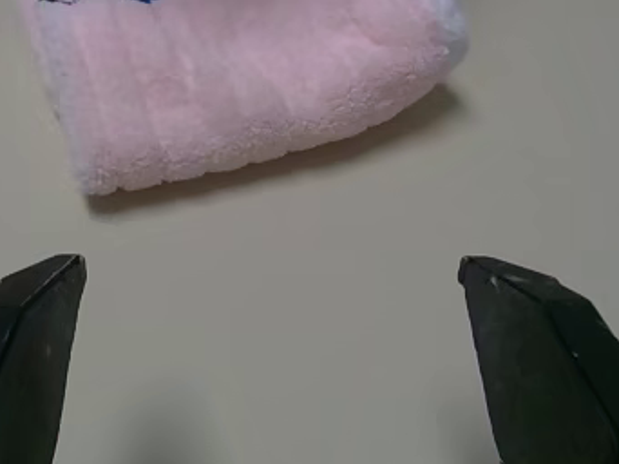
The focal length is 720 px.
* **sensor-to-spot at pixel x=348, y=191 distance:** 0.211 metres
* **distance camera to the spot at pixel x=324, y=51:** 0.221 metres
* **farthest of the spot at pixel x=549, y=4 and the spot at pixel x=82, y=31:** The spot at pixel x=549, y=4
